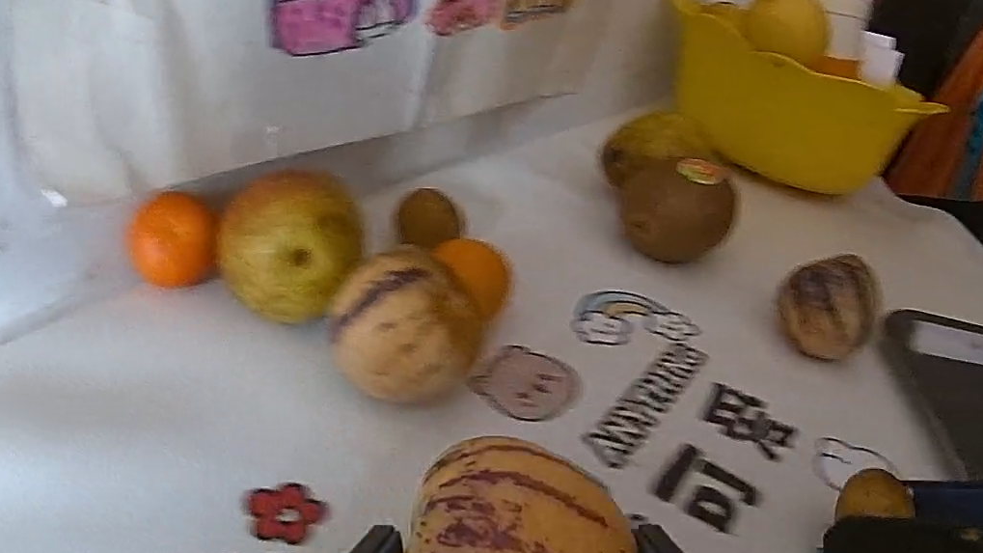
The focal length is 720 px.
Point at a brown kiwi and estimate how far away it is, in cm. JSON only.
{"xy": [676, 206], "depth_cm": 31.7}
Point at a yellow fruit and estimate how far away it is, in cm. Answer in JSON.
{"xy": [408, 332], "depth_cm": 19.5}
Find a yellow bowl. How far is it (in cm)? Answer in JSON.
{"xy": [815, 132], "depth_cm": 42.2}
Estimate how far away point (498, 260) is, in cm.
25.2
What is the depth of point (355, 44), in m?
0.259
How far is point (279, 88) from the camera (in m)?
0.239
